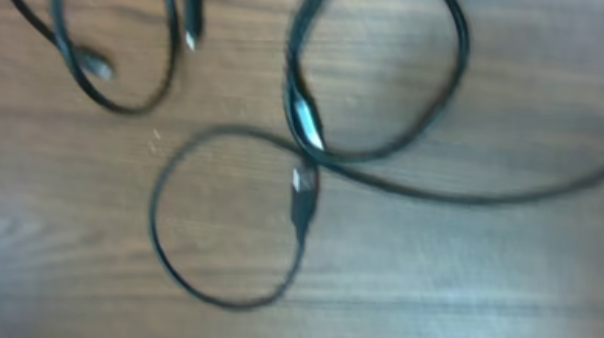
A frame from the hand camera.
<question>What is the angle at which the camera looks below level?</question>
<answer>64°.</answer>
